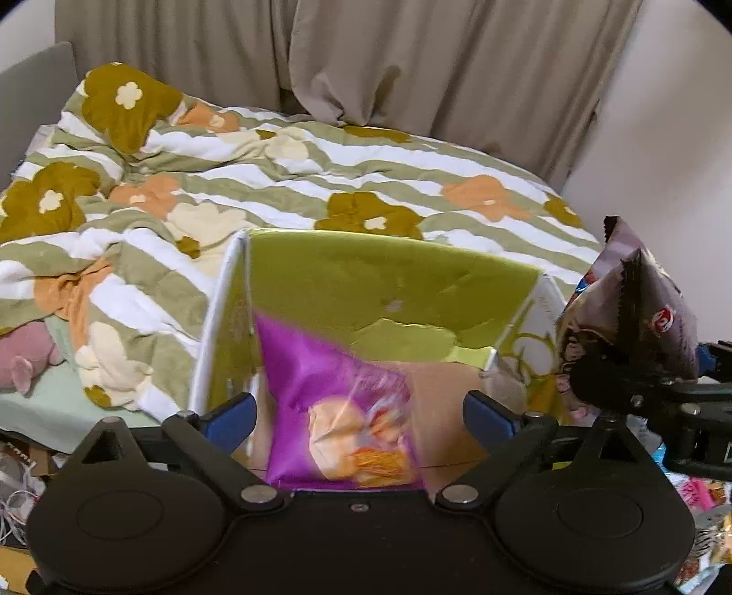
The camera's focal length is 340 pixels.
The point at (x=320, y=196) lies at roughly 29.3 inches from the camera.
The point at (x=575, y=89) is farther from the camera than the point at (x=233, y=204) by 10.6 inches.
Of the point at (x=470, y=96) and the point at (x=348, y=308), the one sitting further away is the point at (x=470, y=96).
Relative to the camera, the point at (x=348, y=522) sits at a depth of 2.1 inches.
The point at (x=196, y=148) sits 27.7 inches from the camera.
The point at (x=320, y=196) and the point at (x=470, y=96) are 32.0 inches apart.
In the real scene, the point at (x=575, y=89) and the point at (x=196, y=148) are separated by 54.7 inches, point to point.
